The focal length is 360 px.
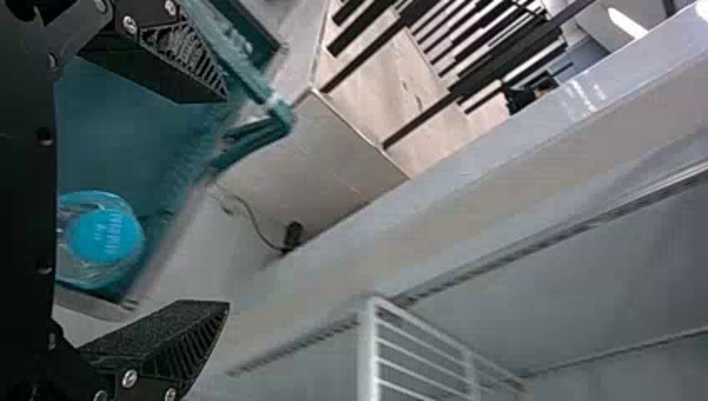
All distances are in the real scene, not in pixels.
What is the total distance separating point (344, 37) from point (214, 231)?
2.731 feet

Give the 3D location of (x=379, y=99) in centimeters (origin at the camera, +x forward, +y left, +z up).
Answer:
(141.0, -7.8, 38.7)

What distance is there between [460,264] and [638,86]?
17.5cm

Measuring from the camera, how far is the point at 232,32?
318 millimetres

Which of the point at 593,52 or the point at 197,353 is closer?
the point at 197,353

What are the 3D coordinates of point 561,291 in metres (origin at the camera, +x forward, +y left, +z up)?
(0.337, -0.189, -0.087)

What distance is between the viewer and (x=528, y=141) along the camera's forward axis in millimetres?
227

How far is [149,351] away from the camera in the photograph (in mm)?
120

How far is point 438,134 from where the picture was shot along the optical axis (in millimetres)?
1768

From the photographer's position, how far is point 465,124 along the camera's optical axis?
2.465 m

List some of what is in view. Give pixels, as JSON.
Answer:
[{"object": "blue-capped bottle", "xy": [104, 238]}, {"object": "teal basket", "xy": [126, 126]}]

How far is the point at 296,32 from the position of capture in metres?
1.390

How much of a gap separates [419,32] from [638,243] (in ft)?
11.420

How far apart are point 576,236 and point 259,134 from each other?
9.59 inches

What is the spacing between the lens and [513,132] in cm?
23.7

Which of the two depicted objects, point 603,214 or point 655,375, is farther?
point 655,375

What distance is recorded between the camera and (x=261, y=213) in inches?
54.88

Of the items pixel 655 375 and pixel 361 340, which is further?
pixel 655 375
